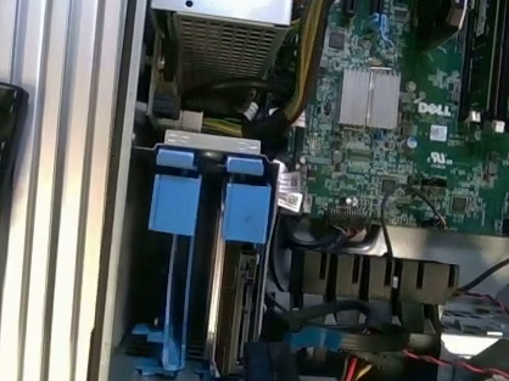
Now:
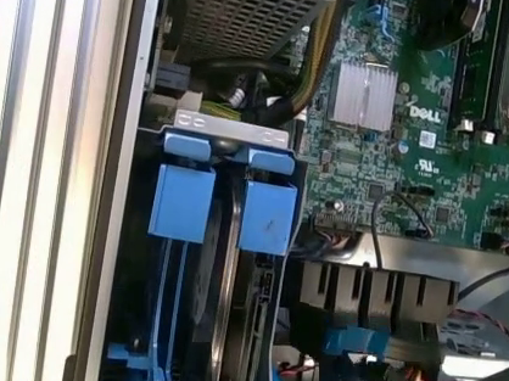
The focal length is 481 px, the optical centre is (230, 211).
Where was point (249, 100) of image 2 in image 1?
[262, 111]
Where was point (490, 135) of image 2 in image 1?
[500, 124]
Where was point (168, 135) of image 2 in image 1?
[160, 151]
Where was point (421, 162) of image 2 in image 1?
[433, 155]
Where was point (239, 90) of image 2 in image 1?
[253, 104]
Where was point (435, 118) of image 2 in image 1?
[445, 112]
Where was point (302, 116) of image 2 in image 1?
[300, 123]
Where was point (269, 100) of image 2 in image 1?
[270, 111]
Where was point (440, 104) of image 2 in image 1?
[449, 98]
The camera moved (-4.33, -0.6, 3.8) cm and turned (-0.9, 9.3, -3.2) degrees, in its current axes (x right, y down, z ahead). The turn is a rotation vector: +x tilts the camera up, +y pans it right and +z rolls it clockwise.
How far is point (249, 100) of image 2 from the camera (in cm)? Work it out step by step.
Same point in image 1: (262, 111)
Lens distortion: small
With the camera's turn undone = (262, 111) rotated by (0.9, -9.3, 3.2) degrees = (190, 103)
Shift in x = 190 − 249 = -59 px
Pixels from centre = 190 − 230 = -40 px
Depth = (focal length × move right − pixels from centre × move ahead) ÷ shift = (481 × (-4.33) − (-40) × 3.8) ÷ (-59) = (-2082.73 − (-152)) ÷ (-59) = -1930.73 ÷ (-59) = 32.7 cm
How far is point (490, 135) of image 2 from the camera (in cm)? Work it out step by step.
Same point in image 1: (500, 124)
Lens distortion: small
With the camera's turn undone = (500, 124) rotated by (0.9, -9.3, 3.2) degrees = (410, 135)
Shift in x = 410 − 490 = -80 px
Pixels from centre = 410 − 230 = 180 px
Depth = (focal length × move right − pixels from centre × move ahead) ÷ shift = (481 × (-4.33) − 180 × 3.8) ÷ (-80) = (-2082.73 − 684) ÷ (-80) = -2766.73 ÷ (-80) = 34.6 cm
